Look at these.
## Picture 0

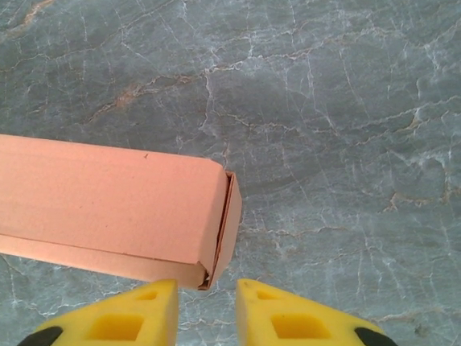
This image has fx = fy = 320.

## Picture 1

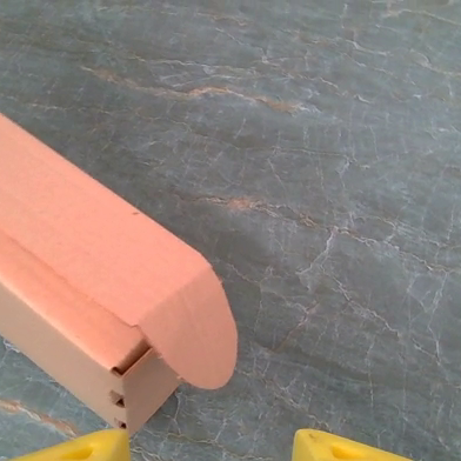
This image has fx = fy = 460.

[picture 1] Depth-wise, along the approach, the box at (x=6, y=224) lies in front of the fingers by 49 mm.
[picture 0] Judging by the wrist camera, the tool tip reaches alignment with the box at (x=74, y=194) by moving up.
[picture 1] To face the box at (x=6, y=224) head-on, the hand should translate 56 mm left and 31 mm up.
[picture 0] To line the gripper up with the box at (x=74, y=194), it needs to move 45 mm left.
